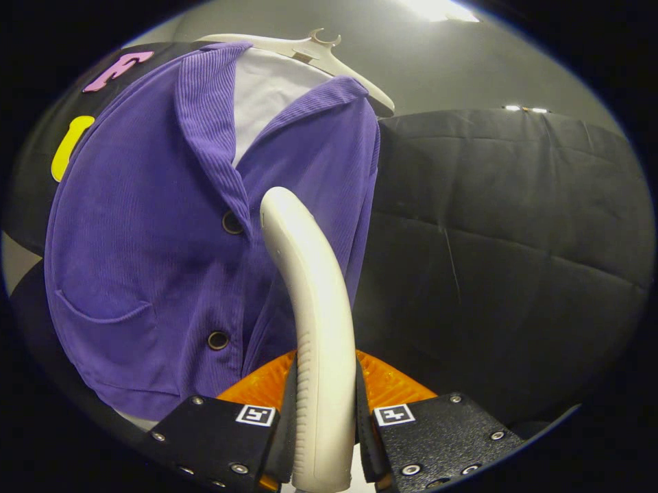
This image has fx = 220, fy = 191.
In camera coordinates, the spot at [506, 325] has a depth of thirty-seven centimetres.
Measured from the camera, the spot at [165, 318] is fifteen centimetres away.
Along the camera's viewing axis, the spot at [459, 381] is forty centimetres out.
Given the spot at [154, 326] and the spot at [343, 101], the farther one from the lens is the spot at [343, 101].
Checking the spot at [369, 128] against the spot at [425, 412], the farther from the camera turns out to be the spot at [369, 128].
